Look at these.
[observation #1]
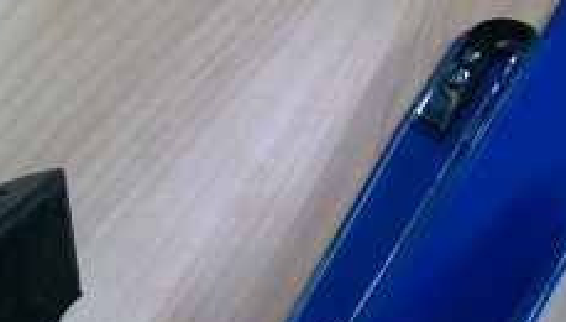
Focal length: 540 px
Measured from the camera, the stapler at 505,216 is 4 inches away.
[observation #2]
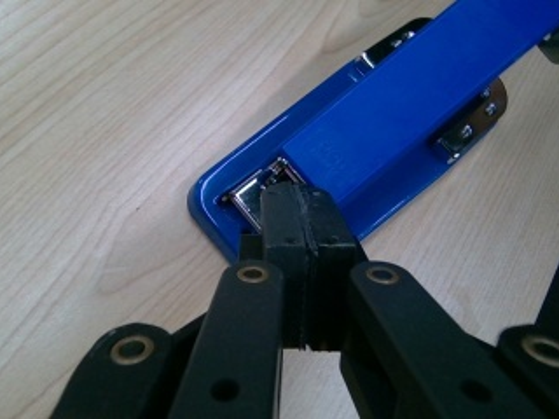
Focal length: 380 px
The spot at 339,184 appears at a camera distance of 4 inches.
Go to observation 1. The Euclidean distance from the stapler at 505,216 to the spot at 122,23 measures 5 inches.
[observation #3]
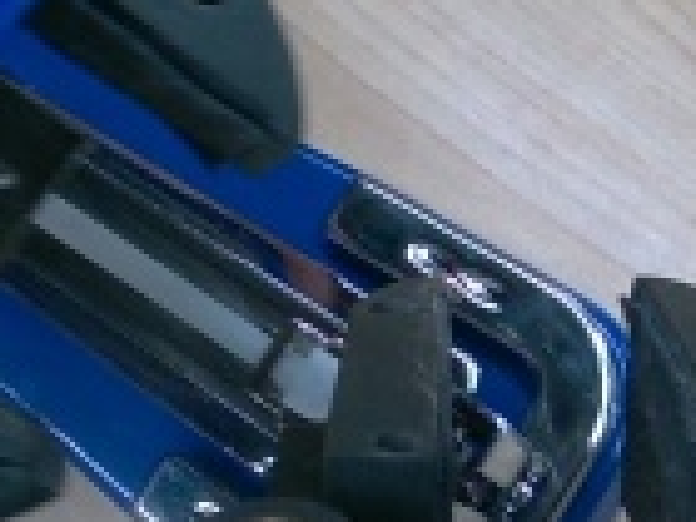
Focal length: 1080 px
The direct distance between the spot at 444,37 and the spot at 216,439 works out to 3 inches.
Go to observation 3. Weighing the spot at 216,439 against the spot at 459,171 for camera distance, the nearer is the spot at 216,439.
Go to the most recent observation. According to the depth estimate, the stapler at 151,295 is 5 inches from the camera.
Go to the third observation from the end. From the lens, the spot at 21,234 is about 3 inches away.
